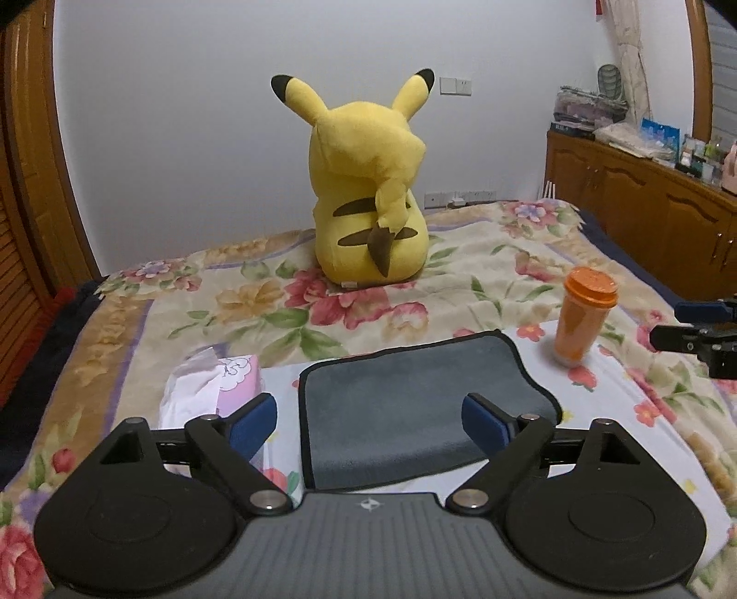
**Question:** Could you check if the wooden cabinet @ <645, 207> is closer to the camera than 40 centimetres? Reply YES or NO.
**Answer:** NO

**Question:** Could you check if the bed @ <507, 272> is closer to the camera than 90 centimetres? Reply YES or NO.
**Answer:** YES

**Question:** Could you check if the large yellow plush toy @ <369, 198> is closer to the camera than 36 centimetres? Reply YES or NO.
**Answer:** NO

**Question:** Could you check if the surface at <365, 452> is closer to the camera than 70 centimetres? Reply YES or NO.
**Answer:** YES

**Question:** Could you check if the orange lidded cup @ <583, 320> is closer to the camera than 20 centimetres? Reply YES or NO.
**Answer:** NO

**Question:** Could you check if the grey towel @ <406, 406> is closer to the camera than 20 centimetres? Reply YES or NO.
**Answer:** NO

